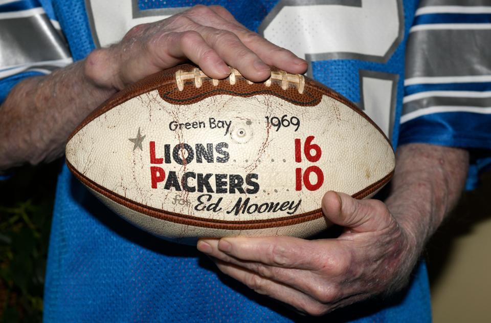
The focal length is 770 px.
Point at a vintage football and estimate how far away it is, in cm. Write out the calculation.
Position in the image: (227, 154)
Edges: (66, 154), (393, 154)
Size in the image = 393 − 66 = 327 px
Actual size ≈ 27.7 cm
Distance = focal length × actual size ÷ size in the image = 770 × 27.7 ÷ 327 = 65.2 cm
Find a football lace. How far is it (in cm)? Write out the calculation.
Position in the image: (236, 74)
Edges: (175, 77), (304, 81)
Size in the image = √((304 − 175)² + (81 − 77)²) = 129 px
Actual size ≈ 11.0 cm
Distance = focal length × actual size ÷ size in the image = 770 × 11.0 ÷ 129 = 65.7 cm
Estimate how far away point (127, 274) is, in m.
0.77
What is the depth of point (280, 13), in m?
0.78
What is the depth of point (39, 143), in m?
0.77
